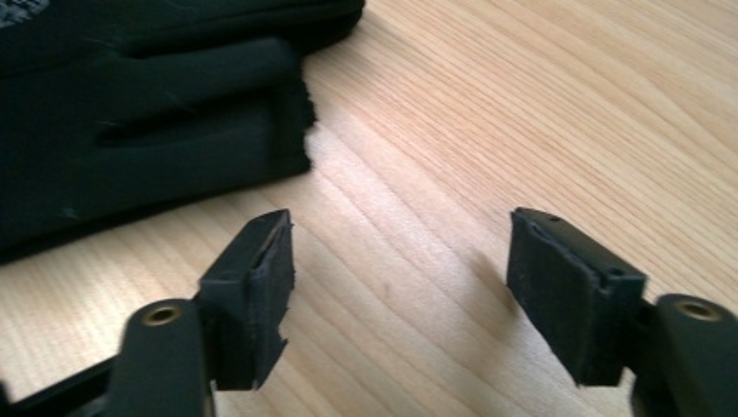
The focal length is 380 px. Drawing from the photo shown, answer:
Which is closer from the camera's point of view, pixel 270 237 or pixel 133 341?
pixel 133 341

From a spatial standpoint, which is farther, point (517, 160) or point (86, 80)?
point (517, 160)

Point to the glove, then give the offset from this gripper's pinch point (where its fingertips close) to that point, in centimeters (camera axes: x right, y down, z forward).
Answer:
(148, 112), offset (-6.8, -3.3, -1.1)

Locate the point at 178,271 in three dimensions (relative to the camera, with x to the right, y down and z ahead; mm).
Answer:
(-54, 18, 107)

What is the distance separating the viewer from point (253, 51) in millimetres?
110

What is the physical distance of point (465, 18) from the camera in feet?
0.527

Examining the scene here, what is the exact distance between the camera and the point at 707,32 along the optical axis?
0.163m

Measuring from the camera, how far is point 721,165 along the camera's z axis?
0.133 m

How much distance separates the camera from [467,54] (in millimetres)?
151

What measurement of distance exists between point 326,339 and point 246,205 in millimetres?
48

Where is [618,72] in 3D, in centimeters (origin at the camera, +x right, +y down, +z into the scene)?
(10.0, -5.5, 15.0)

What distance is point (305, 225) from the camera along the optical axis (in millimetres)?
116

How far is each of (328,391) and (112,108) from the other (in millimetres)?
94

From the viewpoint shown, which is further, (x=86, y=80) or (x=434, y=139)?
(x=434, y=139)

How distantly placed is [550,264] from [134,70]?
0.115 m

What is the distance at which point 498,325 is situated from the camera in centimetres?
10.5

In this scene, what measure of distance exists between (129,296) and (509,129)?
13.2 centimetres

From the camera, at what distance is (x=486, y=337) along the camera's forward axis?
104mm
